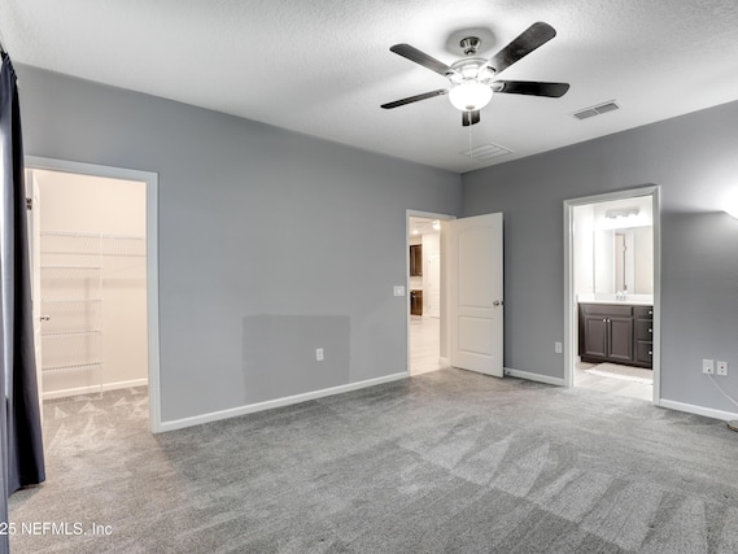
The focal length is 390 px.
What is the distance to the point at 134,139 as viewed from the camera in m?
3.19

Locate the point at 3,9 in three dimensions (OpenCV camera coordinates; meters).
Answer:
(-1.98, -1.45, 2.22)

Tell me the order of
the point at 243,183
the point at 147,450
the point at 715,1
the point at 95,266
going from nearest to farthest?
1. the point at 715,1
2. the point at 147,450
3. the point at 243,183
4. the point at 95,266

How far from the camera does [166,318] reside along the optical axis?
331cm

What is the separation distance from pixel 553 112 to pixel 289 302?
3.02 m

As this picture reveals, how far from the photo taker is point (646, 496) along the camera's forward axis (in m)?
2.18

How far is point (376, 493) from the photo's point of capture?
90.6 inches

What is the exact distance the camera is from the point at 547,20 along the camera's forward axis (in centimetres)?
223

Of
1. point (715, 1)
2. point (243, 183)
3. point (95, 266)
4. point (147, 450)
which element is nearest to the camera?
point (715, 1)

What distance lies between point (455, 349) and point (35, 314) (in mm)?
4444

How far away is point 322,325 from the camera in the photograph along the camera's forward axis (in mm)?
4206

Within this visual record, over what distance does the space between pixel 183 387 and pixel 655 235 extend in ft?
14.8

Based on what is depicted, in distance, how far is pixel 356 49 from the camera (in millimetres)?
2552

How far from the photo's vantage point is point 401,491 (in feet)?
7.62

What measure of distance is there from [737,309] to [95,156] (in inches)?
208

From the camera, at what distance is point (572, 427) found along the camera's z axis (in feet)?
10.5

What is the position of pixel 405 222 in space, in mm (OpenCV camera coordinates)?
(464, -686, 4958)

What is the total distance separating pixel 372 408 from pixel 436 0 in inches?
128

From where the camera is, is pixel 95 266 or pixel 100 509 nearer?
pixel 100 509

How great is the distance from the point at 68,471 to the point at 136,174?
2151 millimetres

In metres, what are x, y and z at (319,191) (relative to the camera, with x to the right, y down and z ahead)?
(-0.52, -0.91, 4.22)

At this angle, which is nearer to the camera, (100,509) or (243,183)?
(100,509)

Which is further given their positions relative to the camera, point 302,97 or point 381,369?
point 381,369
